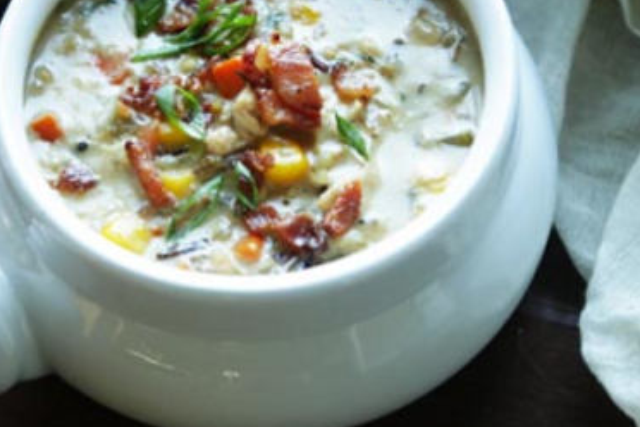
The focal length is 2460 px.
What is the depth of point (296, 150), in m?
0.51
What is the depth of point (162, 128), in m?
0.51
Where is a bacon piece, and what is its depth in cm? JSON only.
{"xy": [288, 81], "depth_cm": 51.4}
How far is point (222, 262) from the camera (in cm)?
49.5
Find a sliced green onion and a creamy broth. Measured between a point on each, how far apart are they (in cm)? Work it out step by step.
Sliced green onion: at (210, 40), depth ~ 53.2 cm
Creamy broth: at (253, 93), depth ~ 51.6 cm
Gap across the image ~ 1.5 cm
Depth gap = 53.2 - 51.6 = 1.6 cm
Total distance = sqrt(gap across the image**2 + depth gap**2) = sqrt(1.5**2 + 1.6**2) = 2.2 cm
